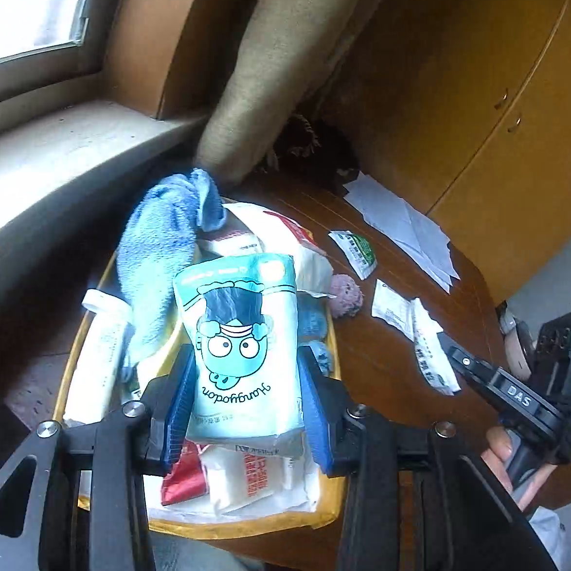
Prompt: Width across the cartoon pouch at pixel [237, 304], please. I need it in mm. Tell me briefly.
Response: The cartoon pouch at pixel [237, 304]: about 38 mm.

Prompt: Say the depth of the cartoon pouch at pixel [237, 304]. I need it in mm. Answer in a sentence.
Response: I'd estimate 115 mm.

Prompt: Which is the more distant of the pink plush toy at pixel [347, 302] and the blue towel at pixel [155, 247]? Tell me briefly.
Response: Probably the pink plush toy.

